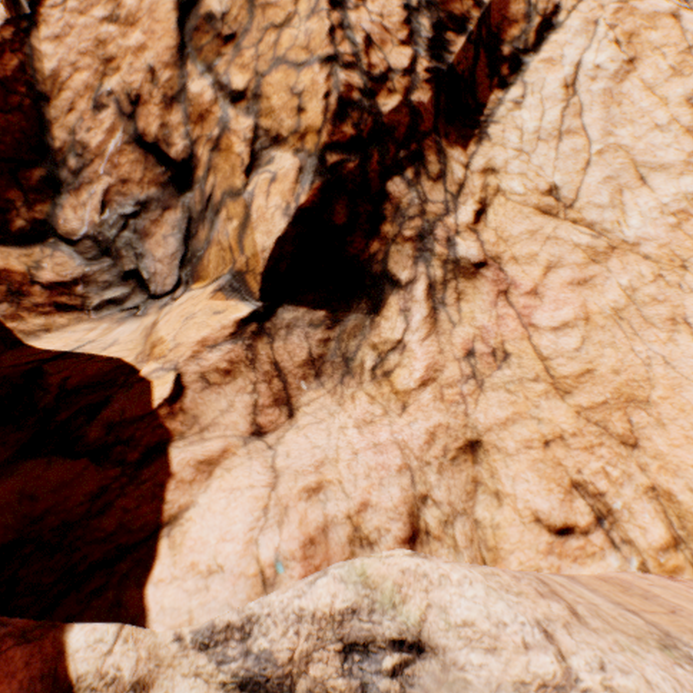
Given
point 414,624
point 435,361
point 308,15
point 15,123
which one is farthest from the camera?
point 15,123

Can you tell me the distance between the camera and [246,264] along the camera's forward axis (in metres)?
10.9

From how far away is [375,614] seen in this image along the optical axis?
4869mm

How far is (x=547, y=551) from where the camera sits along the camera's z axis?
25.7ft

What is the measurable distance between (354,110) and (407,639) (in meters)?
10.3

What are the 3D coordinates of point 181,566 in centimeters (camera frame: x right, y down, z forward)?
(-233, 313, 650)

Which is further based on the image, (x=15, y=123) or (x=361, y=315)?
(x=15, y=123)

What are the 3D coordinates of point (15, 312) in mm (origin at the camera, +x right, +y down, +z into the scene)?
(-8164, -810, 11648)

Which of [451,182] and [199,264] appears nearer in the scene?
[451,182]

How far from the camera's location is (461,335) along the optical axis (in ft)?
33.6

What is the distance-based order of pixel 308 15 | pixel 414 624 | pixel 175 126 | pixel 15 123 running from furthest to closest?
pixel 15 123, pixel 175 126, pixel 308 15, pixel 414 624

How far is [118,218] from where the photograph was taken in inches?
529

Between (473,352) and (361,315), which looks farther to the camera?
(361,315)

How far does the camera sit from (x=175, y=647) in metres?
5.03

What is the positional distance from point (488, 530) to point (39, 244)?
1357 centimetres

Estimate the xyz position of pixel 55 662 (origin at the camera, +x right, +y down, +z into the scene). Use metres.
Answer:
(-2.83, 3.08, 4.49)

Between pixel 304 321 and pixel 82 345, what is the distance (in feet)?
17.2

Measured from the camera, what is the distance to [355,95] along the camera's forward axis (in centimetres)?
1053

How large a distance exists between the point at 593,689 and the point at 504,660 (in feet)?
2.51

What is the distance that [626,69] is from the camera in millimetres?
12941

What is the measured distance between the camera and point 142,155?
13164 millimetres

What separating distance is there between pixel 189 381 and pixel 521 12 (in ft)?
45.3

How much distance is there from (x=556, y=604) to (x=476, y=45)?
13.6 meters
